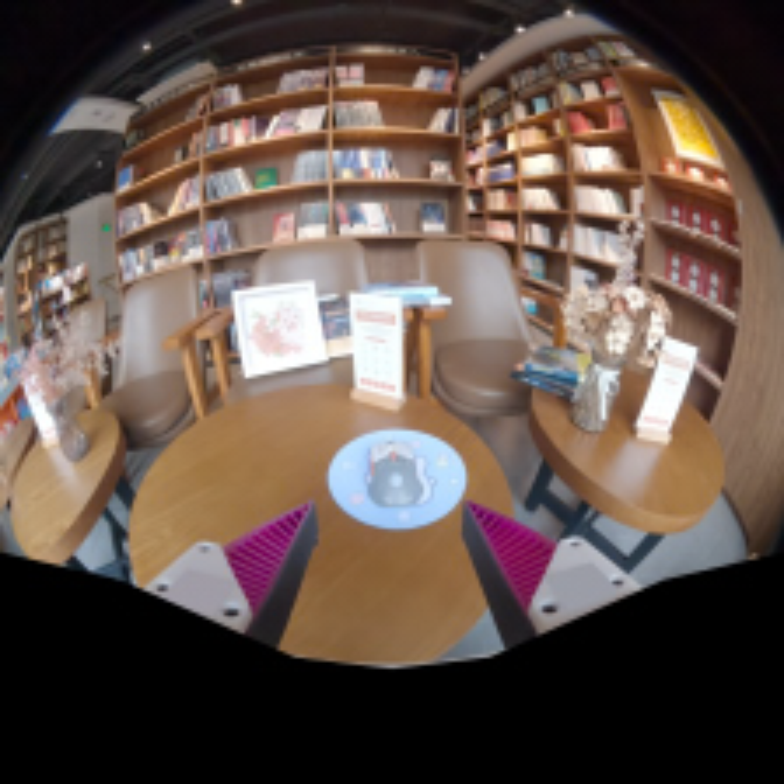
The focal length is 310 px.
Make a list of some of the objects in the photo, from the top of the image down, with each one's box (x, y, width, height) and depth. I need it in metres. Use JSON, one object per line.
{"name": "book", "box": [430, 158, 25, 24], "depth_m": 1.652}
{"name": "book", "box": [256, 168, 20, 21], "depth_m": 1.577}
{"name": "book", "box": [420, 203, 24, 28], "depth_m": 1.840}
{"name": "book", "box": [273, 214, 21, 28], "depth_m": 1.798}
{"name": "brown leather chair", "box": [416, 238, 116, 178], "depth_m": 1.212}
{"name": "brown leather chair", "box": [196, 238, 172, 168], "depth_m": 1.069}
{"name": "brown leather chair", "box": [102, 266, 108, 186], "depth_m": 0.835}
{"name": "white framed picture", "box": [231, 280, 98, 98], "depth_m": 0.931}
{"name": "white sign stand", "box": [350, 294, 56, 116], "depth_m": 0.529}
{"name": "book", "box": [318, 294, 36, 63], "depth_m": 1.039}
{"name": "glass vase", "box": [570, 346, 56, 88], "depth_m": 0.472}
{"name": "round blue mat", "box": [329, 430, 137, 98], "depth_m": 0.383}

